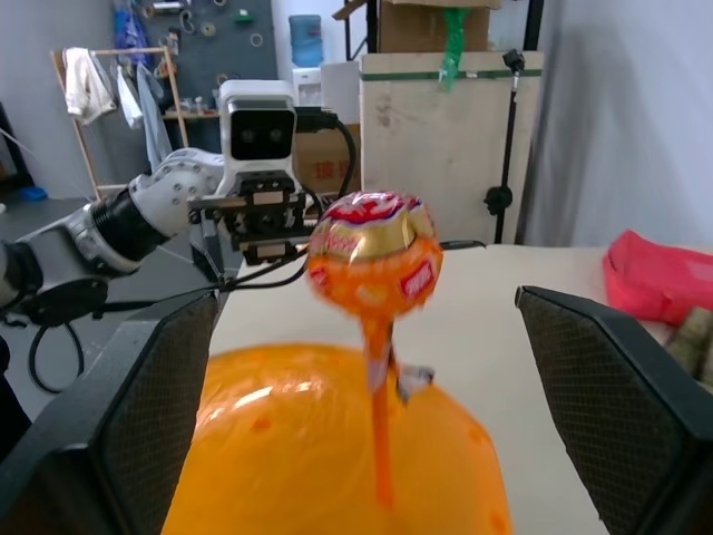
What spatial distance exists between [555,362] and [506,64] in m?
0.929

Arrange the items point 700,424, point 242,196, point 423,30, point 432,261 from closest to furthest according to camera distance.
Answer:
point 700,424 → point 432,261 → point 242,196 → point 423,30

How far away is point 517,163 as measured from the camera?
0.959m

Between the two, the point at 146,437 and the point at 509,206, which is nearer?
the point at 146,437

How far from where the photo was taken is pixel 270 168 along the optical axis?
0.296m

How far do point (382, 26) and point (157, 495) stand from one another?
0.936 metres

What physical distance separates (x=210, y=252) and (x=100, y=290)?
140 millimetres

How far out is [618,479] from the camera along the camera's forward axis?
0.067 m

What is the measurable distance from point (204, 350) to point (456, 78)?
0.916 meters

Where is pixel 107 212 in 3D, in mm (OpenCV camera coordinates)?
(-184, -39, 334)

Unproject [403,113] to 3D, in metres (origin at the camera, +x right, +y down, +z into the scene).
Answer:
(0.113, -0.314, 0.921)

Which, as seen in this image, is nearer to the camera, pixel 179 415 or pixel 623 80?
pixel 179 415

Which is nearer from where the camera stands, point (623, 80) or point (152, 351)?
point (152, 351)

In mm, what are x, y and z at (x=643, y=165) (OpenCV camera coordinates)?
(621, -206, 923)

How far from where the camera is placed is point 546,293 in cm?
9.5

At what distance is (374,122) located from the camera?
0.936 m

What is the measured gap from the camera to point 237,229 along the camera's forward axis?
0.935 feet

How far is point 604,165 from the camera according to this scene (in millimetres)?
1035

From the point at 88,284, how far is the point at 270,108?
20.9 centimetres

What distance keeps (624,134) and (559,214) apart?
31.2 centimetres

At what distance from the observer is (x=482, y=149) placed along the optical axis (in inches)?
37.46

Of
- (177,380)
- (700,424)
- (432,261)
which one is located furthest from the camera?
(432,261)

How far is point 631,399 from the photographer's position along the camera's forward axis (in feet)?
0.213
